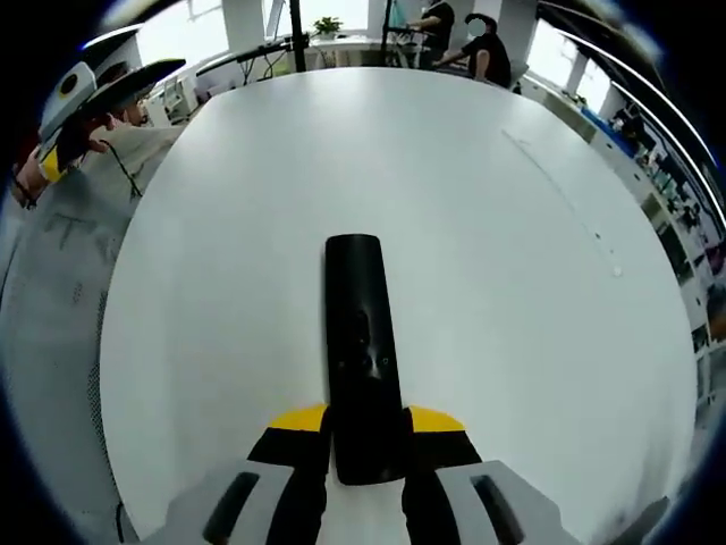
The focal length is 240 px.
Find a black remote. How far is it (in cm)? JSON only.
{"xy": [366, 411], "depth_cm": 10.4}
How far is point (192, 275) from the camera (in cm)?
15.9
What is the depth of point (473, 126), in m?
0.287
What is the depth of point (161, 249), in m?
0.170
